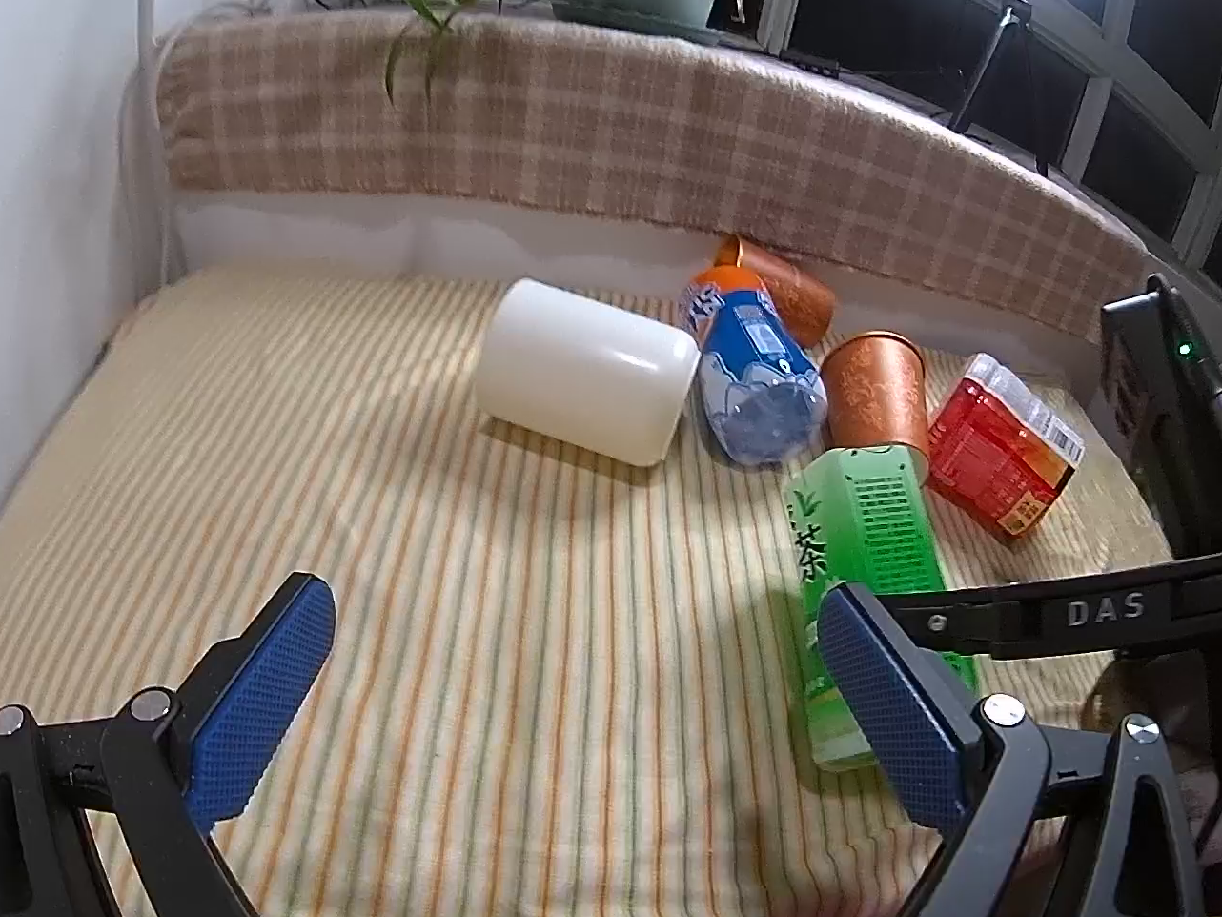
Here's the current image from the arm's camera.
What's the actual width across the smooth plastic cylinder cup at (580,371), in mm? 68 millimetres
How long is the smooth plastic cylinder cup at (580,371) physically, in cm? 9.6 centimetres
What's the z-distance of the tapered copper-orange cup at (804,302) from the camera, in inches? 15.2 inches
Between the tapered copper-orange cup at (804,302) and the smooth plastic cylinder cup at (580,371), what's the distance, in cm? 20.9 centimetres
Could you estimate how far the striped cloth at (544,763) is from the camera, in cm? 18.1 centimetres
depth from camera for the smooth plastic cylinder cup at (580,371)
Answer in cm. 26.6 centimetres
